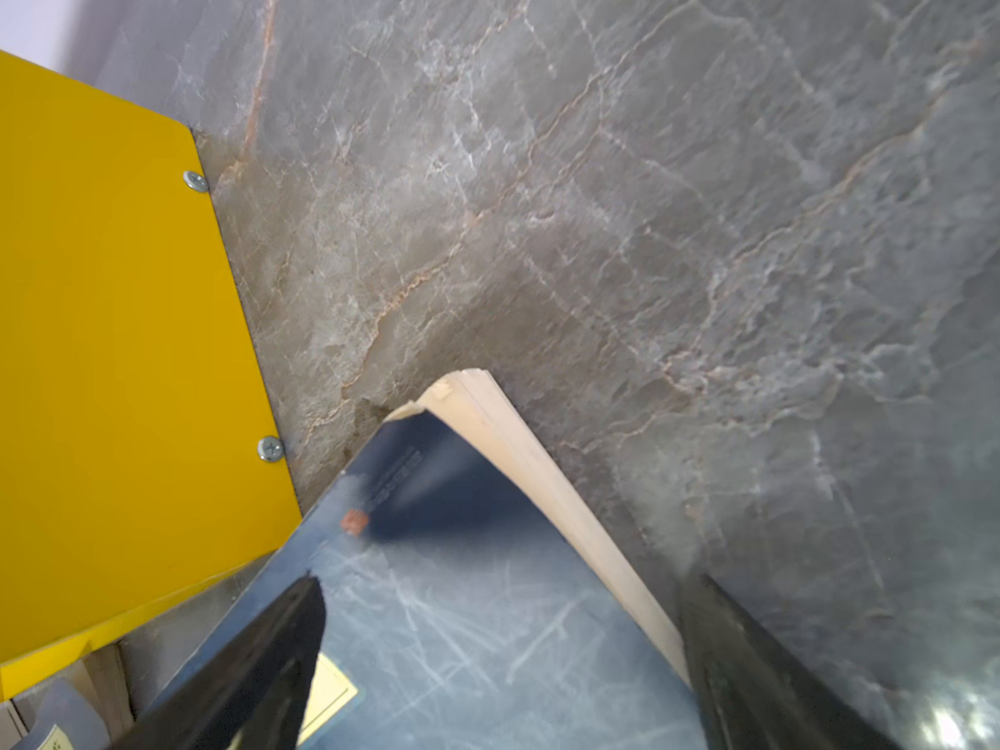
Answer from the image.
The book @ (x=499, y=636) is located 1.8cm from the end effector's fingertips.
